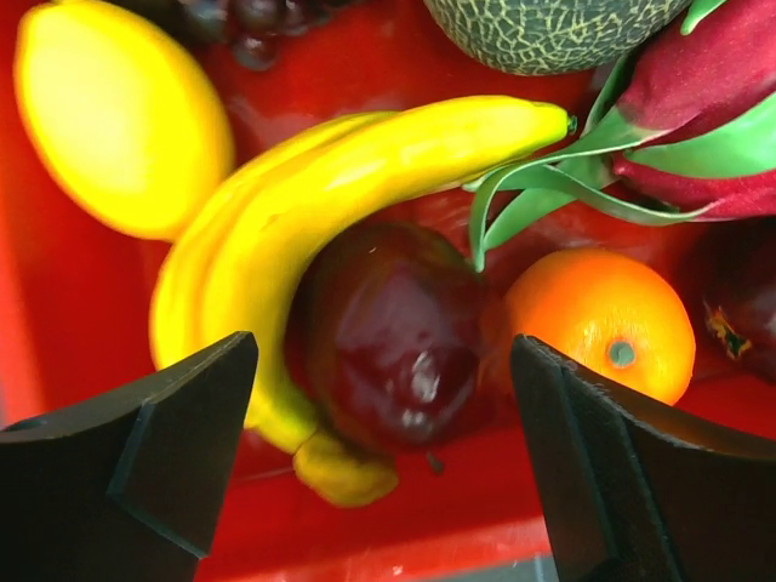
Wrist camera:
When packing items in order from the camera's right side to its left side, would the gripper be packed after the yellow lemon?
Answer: no
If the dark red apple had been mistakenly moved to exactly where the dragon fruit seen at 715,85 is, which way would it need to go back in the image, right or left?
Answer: left
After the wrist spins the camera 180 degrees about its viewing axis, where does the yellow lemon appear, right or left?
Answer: right
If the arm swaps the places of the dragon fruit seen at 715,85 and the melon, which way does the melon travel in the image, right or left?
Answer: right
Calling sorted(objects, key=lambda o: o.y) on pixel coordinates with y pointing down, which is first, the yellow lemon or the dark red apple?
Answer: the yellow lemon
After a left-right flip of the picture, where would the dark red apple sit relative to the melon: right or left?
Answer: right
